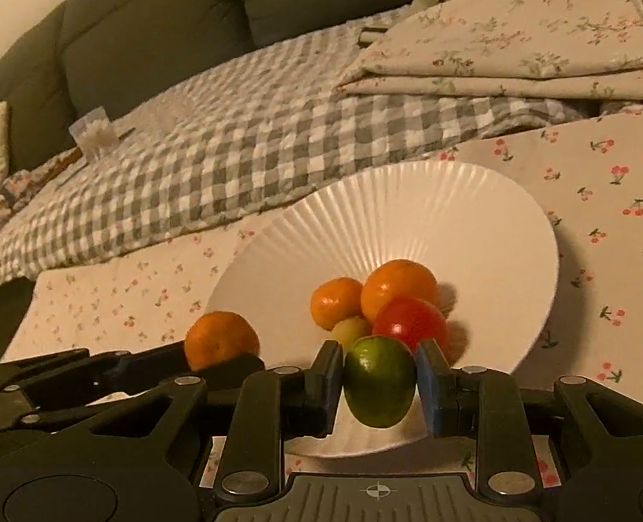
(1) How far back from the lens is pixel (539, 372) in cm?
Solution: 20.2 cm from the camera.
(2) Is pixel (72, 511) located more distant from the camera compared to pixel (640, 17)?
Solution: no
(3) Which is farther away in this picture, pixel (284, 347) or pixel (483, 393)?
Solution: Pixel (284, 347) is farther.
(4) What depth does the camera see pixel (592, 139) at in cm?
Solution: Depth: 27.6 cm.
